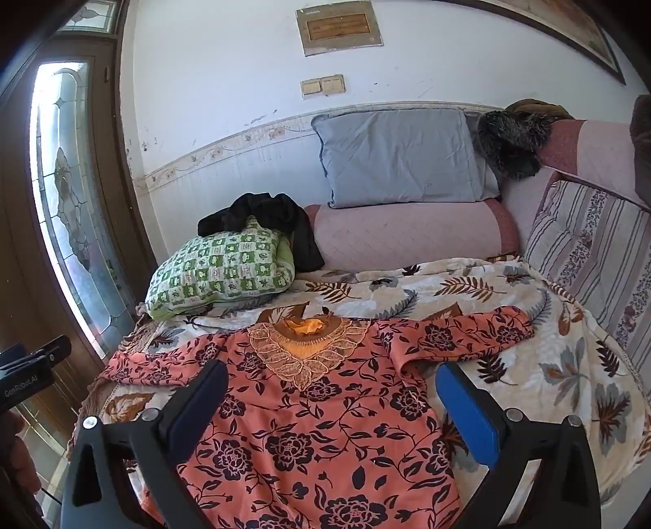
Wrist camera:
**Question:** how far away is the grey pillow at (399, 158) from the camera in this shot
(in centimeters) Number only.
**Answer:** 76.4

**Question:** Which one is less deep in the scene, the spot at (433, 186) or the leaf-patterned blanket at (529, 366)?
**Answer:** leaf-patterned blanket at (529, 366)

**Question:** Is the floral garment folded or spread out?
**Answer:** Spread out

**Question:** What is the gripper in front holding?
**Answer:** Nothing

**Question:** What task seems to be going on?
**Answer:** A garment laid out on a bed seems to be getting folded.

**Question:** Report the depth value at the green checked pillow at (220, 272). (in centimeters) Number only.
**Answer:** 66.9

